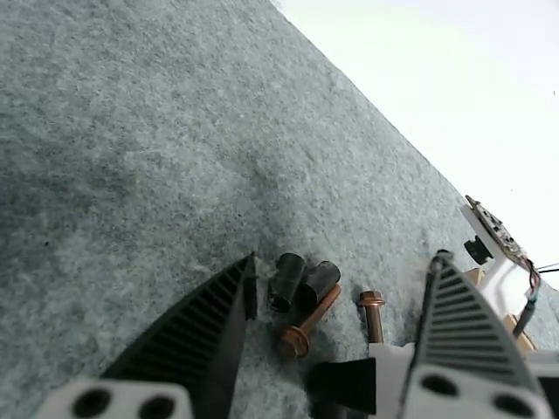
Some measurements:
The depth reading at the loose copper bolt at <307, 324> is 231 mm.
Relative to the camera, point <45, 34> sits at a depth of 205 mm.
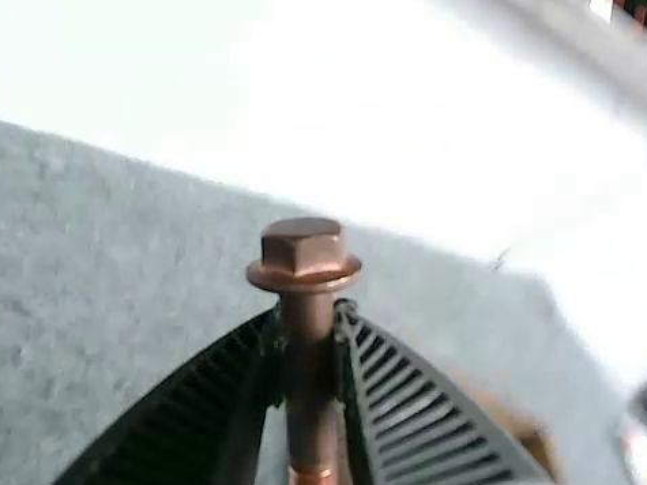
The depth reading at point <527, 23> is 509 mm.
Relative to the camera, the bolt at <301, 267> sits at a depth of 113 mm.
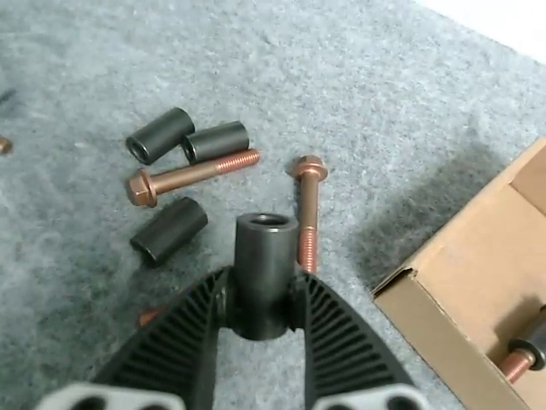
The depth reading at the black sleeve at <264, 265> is 116 mm.
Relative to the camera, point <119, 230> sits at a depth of 181 mm.
